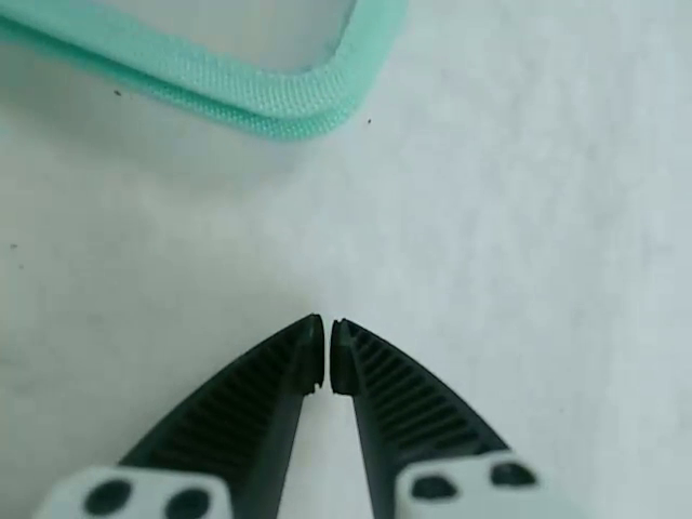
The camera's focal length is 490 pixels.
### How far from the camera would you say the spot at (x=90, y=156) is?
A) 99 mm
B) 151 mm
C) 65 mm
B) 151 mm

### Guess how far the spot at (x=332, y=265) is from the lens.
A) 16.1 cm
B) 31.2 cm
A) 16.1 cm

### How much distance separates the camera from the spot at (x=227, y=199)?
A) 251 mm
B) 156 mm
B) 156 mm

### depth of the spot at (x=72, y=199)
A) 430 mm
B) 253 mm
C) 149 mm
C) 149 mm

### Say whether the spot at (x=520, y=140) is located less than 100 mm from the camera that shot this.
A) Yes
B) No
B) No

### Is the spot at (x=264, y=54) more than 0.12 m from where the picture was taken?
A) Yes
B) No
A) Yes

